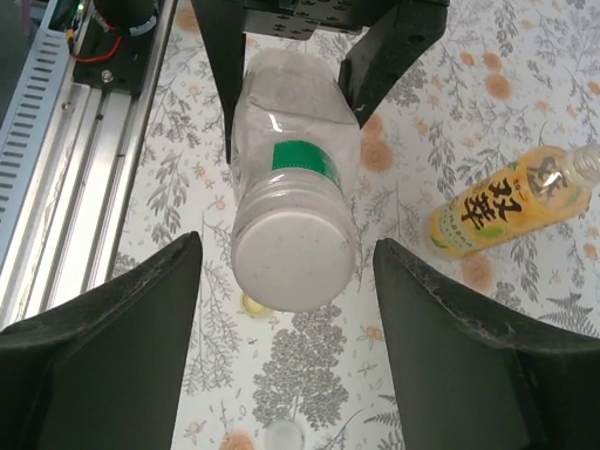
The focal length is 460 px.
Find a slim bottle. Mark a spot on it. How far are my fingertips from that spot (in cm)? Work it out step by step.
Where the fingertips would meet: pixel (286, 247), depth ~ 14.9 cm
Slim bottle: pixel (543, 189), depth ~ 35.2 cm
Ahead = object depth - fingertip depth = 35.2 - 14.9 = 20.3 cm
Right of the fingertips ~ 19.5 cm
Down from the fingertips ~ -1.8 cm
Straight-line distance = sqrt(ahead**2 + right**2 + down**2) = sqrt(20.3**2 + 19.5**2 + (-1.8)**2) = 28.2 cm
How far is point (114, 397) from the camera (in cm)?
7.8
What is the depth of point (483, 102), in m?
0.601
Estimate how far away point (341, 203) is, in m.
0.154
